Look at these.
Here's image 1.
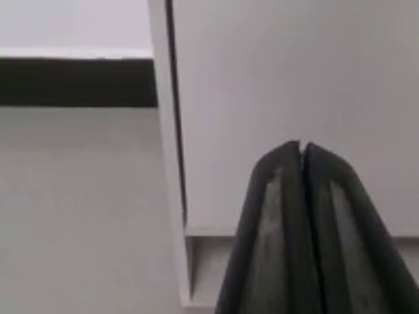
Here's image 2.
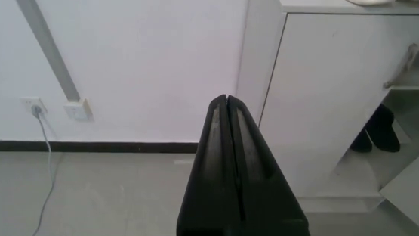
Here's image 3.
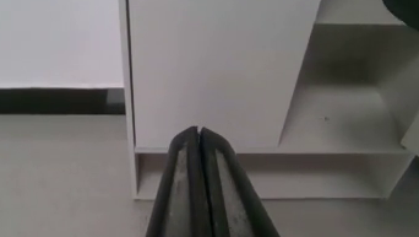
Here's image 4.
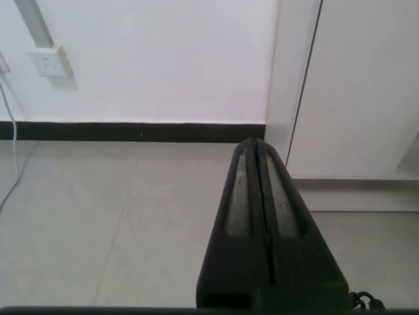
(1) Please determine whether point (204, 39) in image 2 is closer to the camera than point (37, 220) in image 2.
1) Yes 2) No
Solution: 1
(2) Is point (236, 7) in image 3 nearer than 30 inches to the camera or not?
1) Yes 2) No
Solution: 1
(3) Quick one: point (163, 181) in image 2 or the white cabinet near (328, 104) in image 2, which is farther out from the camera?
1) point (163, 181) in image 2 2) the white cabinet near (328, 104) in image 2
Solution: 1
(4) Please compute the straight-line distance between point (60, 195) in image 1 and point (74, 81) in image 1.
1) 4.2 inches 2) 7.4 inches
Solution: 1
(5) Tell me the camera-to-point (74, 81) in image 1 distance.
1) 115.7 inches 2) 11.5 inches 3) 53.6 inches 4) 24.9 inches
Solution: 4
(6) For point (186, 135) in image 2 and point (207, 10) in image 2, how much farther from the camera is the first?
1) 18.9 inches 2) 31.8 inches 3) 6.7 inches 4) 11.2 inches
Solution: 4
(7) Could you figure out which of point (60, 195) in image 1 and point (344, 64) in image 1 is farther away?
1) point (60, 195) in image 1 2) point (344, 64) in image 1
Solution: 1
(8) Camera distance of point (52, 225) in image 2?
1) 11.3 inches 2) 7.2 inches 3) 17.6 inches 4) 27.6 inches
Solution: 4
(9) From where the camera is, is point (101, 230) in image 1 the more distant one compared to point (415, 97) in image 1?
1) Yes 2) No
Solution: 1
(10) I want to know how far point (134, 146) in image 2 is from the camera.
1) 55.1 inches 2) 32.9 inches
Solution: 2
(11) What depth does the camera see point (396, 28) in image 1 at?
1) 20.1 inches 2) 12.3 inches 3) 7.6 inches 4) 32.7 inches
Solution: 2
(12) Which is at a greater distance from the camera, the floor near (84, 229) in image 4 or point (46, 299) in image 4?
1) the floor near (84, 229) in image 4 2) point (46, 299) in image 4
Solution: 1
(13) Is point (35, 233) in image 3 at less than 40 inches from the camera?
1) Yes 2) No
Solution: 1
